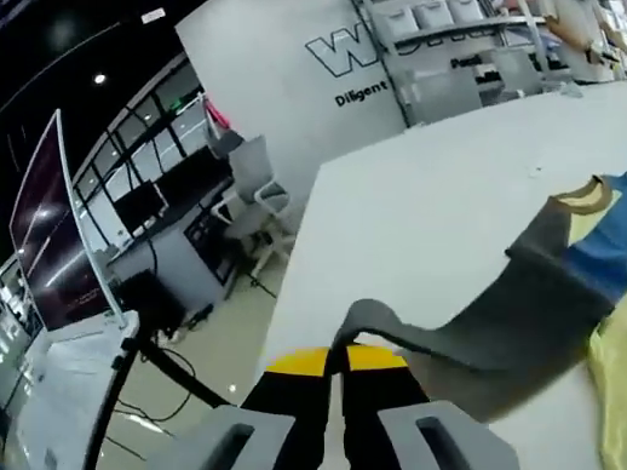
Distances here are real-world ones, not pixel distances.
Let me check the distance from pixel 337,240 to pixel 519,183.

Approximately 33.3 cm

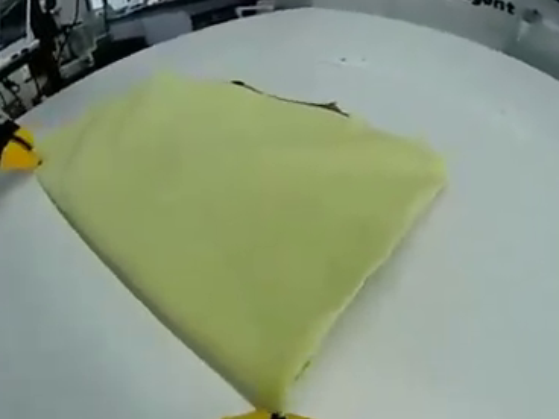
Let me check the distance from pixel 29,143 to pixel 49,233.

Approximately 16.6 cm

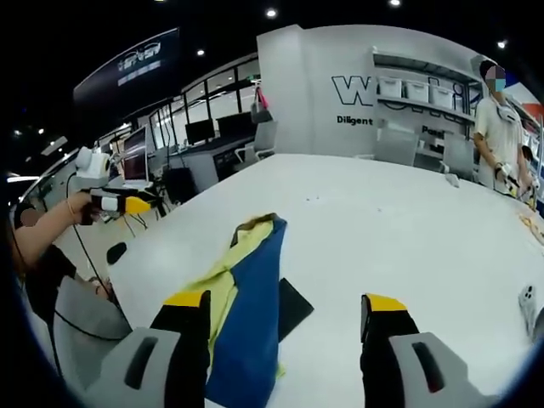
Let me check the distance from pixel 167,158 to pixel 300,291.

Approximately 311.2 cm

